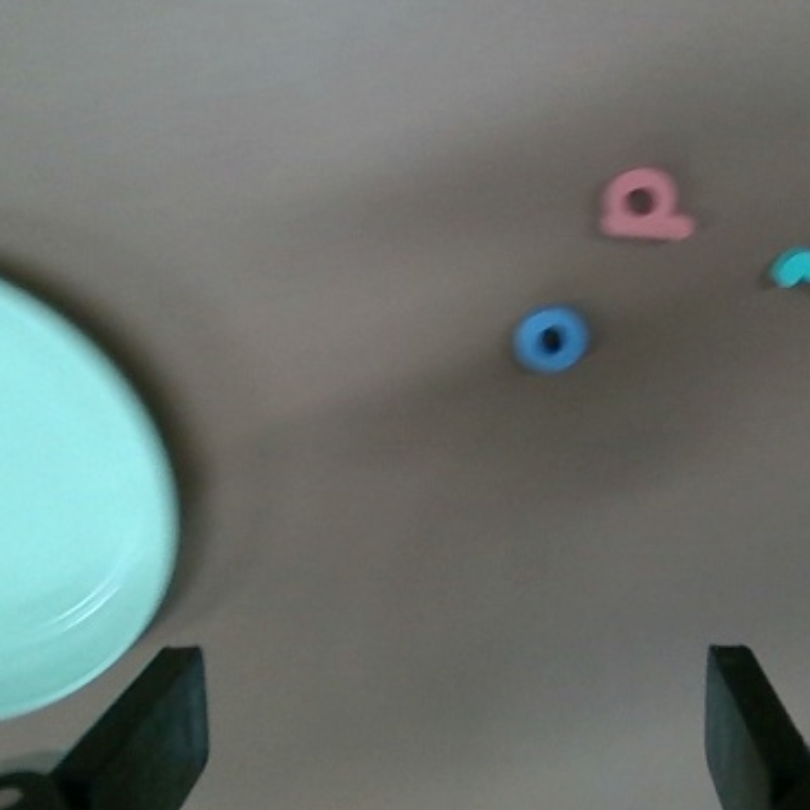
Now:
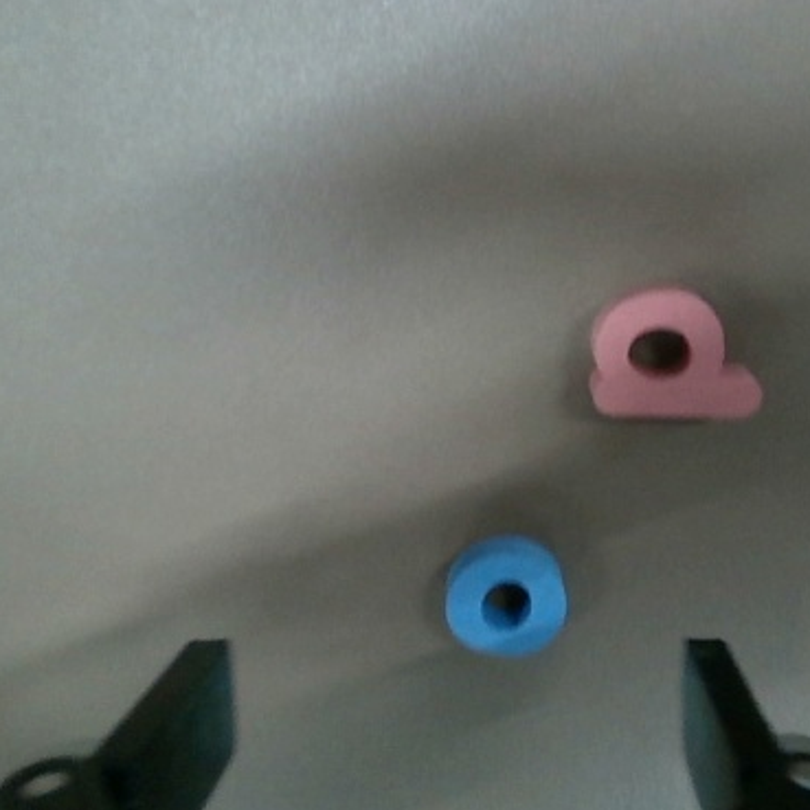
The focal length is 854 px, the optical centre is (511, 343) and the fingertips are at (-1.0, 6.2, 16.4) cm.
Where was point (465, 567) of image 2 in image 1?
[529, 320]
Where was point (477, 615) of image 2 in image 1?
[532, 350]
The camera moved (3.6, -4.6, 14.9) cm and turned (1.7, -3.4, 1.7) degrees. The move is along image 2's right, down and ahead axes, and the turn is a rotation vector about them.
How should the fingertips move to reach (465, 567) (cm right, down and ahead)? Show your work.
Same point in image 1: (529, 320)
Lens distortion: small
With the camera's turn undone = (529, 320) rotated by (-1.7, 3.4, -1.7) degrees = (579, 344)
Parallax in y = 344 - 567 = -223 px
Pixels from centre = 344 - 343 = 1 px
Depth = (focal length * move down - pixels from centre * move ahead) / parallax = (854 * (-4.6) - 1 * 14.9) / (-223) = (-3928.4 - 14.9) / (-223) = -3943.3 / (-223) = 17.7 cm
Right of the camera = (x - centre x) * depth / focal length = (465 - 511) * 17.7 / 854 = -1.0 cm
Down from the camera = (y - centre y) * depth / focal length = (567 - 343) * 17.7 / 854 = 4.6 cm
Offset = (right, down, depth) - fingertips = (-1.0, 4.6, 17.7) - (-1.0, 6.2, 16.4) = (0.0, -1.6, 1.3) cm
Is that point where the fingertips would close? maybe
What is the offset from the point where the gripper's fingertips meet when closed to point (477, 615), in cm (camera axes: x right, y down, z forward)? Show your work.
Same point in image 1: (532, 350)
Lens distortion: small
With the camera's turn undone = (532, 350) rotated by (-1.7, 3.4, -1.7) degrees = (583, 374)
Parallax in y = 374 - 615 = -241 px
Pixels from centre = 374 - 343 = 31 px
Depth = (focal length * move down - pixels from centre * move ahead) / parallax = (854 * (-4.6) - 31 * 14.9) / (-241) = (-3928.4 - 461.9) / (-241) = -4390.3 / (-241) = 18.2 cm
Right of the camera = (x - centre x) * depth / focal length = (477 - 511) * 18.2 / 854 = -0.7 cm
Down from the camera = (y - centre y) * depth / focal length = (615 - 343) * 18.2 / 854 = 5.8 cm
Offset = (right, down, depth) - fingertips = (-0.7, 5.8, 18.2) - (-1.0, 6.2, 16.4) = (0.3, -0.4, 1.8) cm
Is that point where the fingertips would close? no
